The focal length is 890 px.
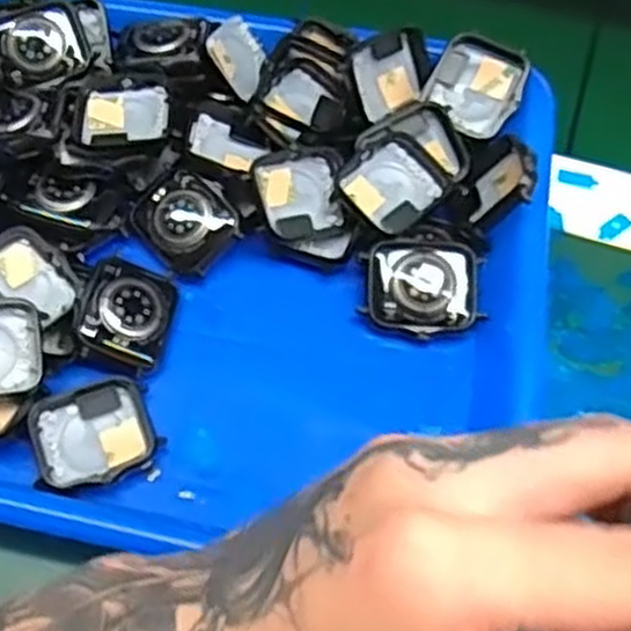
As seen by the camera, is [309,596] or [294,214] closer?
[309,596]

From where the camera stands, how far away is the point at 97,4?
38.6 cm

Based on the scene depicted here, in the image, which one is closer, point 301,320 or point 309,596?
point 309,596

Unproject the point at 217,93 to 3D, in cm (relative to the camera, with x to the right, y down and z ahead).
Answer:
(-4.4, -10.0, 39.3)

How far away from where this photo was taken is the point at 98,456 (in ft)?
1.07

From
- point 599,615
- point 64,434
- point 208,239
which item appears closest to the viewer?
point 599,615

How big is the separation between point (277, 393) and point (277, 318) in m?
0.03

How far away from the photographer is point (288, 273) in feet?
1.21

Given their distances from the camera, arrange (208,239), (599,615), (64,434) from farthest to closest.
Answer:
(208,239), (64,434), (599,615)

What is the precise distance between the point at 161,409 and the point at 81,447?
0.03 m

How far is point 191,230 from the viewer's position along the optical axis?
360 millimetres

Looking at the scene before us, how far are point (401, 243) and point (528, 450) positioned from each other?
0.17 meters

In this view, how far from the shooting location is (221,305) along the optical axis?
363mm

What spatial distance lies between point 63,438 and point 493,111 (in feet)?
0.75

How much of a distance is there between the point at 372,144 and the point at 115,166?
0.355 ft

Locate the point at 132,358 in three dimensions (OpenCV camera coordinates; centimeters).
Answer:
(-7.0, 1.6, 33.5)

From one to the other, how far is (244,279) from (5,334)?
0.326 feet

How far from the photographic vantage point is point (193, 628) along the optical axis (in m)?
0.21

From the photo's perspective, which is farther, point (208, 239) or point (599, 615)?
point (208, 239)

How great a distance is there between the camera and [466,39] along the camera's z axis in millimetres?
399

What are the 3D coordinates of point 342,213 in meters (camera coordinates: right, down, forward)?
(0.010, -0.043, 0.379)

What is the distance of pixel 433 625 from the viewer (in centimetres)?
18.3

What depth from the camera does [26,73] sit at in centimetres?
37.3
